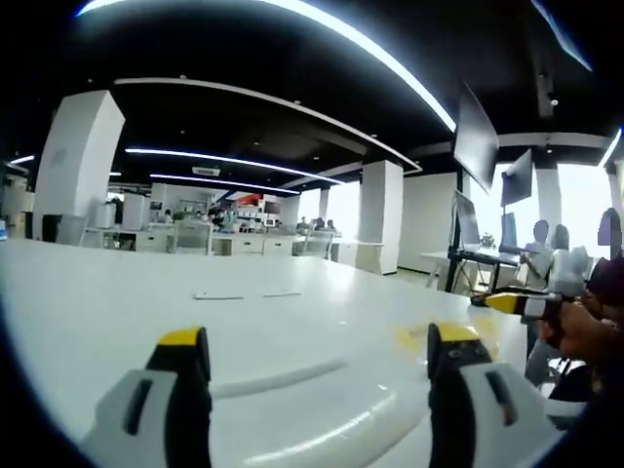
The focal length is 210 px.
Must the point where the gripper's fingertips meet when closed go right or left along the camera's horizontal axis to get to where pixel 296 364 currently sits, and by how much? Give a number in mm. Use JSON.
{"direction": "left", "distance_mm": 24}

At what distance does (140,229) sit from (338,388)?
2611 mm

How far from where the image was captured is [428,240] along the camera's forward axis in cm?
513.3

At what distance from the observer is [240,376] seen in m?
0.20

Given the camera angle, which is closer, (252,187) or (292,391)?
(292,391)

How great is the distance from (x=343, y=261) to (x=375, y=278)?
2562 mm

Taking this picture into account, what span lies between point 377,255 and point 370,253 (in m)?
0.23

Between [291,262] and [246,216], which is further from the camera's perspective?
[246,216]

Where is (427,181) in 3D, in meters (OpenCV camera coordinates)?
(3.274, -1.504, 5.230)

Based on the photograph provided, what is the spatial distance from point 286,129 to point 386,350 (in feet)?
13.71

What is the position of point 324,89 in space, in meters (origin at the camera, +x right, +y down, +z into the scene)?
(0.127, -2.123, 2.483)

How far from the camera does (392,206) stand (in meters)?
4.77

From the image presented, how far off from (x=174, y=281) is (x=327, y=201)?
22.492ft

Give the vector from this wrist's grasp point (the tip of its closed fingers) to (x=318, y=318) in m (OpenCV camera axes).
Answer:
(0.009, 0.135, 0.297)

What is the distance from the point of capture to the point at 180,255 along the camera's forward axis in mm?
872

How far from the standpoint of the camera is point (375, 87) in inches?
90.65

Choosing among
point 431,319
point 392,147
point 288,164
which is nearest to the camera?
point 431,319

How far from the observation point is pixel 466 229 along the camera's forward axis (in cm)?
69.1

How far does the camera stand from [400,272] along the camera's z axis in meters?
5.19

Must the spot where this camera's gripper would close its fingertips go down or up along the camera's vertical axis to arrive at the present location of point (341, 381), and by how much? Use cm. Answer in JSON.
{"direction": "down", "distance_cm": 14.3}

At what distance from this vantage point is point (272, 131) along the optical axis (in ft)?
12.45

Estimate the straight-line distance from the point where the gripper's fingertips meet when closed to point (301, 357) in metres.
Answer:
0.20

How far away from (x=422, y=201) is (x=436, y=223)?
801mm

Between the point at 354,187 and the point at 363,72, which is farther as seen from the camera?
the point at 354,187

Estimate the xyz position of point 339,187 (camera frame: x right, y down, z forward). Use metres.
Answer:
(0.880, -1.657, 7.304)

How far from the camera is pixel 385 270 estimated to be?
4.77 metres

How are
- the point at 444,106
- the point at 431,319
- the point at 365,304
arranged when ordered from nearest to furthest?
the point at 431,319
the point at 365,304
the point at 444,106
